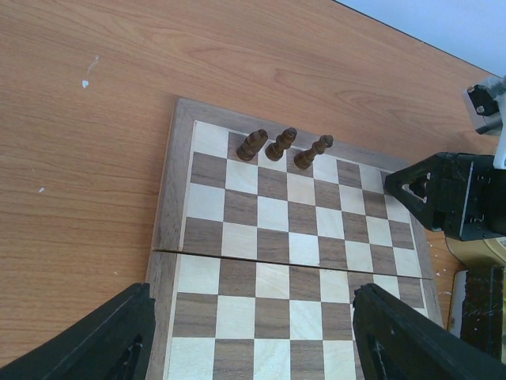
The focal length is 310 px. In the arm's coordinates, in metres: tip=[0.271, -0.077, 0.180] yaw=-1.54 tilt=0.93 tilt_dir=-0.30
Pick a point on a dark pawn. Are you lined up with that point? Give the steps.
Dark pawn: pixel (303, 160)
Where the gripper would land, going straight down: (174, 320)
Gap right in the picture ≈ 0.108 m
Gap up in the picture ≈ 0.147 m
Picture right, in the arm's axes = (cos(yaw), sin(yaw)) = (cos(-1.54), sin(-1.54)) = (0.031, -1.000)
Picture up, in the arm's axes = (-sin(yaw), cos(yaw)) = (1.000, 0.031)
Move = gap right × picture right + gap up × picture up = 0.108 × (0.031, -1.000) + 0.147 × (1.000, 0.031) = (0.150, -0.103) m
Goal = tip + move = (0.271, -0.077) + (0.150, -0.103) = (0.421, -0.180) m
Distance to move = √(0.150² + (-0.103)²) = 0.182 m
Lined up (within 0.02 m)? 0.182 ≥ 0.02, so no
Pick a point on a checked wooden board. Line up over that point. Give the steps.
Checked wooden board: pixel (266, 245)
Where the gripper would land, going straight down: (174, 320)
Gap right in the picture ≈ 0.071 m
Gap up in the picture ≈ 0.061 m
Picture right, in the arm's axes = (cos(yaw), sin(yaw)) = (cos(-1.54), sin(-1.54)) = (0.031, -1.000)
Picture up, in the arm's axes = (-sin(yaw), cos(yaw)) = (1.000, 0.031)
Move = gap right × picture right + gap up × picture up = 0.071 × (0.031, -1.000) + 0.061 × (1.000, 0.031) = (0.063, -0.069) m
Goal = tip + move = (0.271, -0.077) + (0.063, -0.069) = (0.334, -0.146) m
Distance to move = √(0.063² + (-0.069)²) = 0.093 m
Lined up before the move (within 0.02 m)? 0.093 ≥ 0.02, so no
